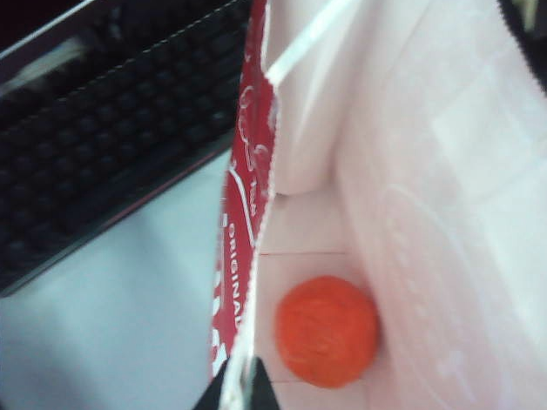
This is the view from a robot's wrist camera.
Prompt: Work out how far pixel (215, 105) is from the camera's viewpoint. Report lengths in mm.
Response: 362 mm

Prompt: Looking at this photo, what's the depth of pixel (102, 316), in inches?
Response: 13.1 in

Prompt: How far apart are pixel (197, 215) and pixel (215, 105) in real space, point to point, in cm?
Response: 10.1 cm

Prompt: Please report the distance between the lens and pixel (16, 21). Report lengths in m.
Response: 0.231 m

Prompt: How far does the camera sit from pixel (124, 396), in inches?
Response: 12.3 in

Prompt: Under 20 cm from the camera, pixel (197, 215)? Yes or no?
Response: no

